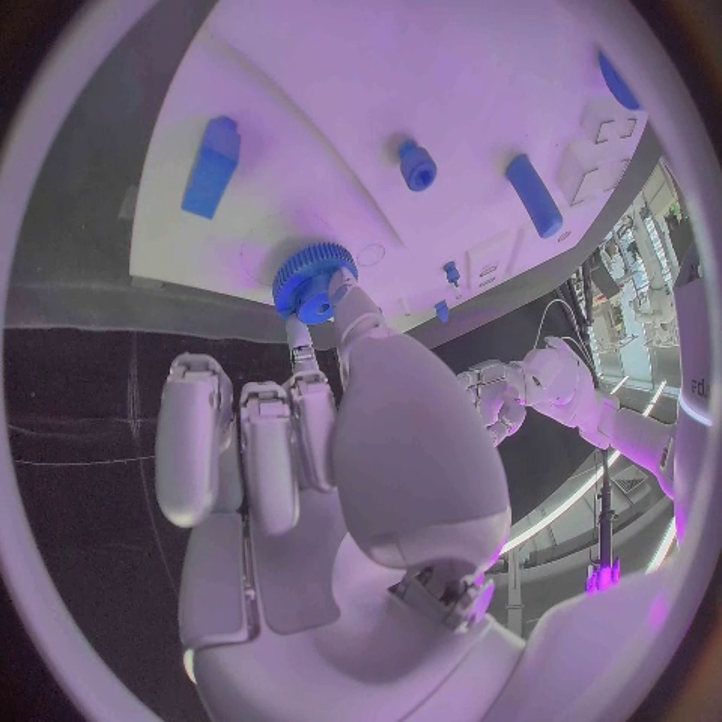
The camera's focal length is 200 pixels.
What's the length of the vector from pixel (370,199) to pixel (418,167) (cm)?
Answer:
Looks like 4.4 cm.
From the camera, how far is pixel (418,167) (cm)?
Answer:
Roughly 6.1 cm from the viewpoint.
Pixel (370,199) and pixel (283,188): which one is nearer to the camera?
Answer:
The closer one is pixel (283,188).
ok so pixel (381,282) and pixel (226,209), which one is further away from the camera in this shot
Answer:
Pixel (381,282), by depth.
